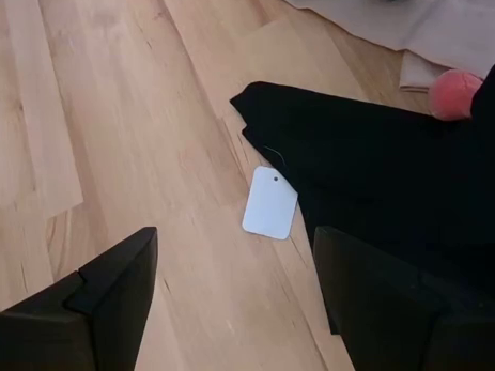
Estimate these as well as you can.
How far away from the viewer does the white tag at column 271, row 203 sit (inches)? 10.4 inches
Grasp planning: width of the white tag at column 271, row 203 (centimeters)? 3.6 centimeters
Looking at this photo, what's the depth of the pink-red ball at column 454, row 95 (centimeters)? 22.3 centimeters
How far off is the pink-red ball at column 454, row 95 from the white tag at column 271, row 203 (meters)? 0.140 meters
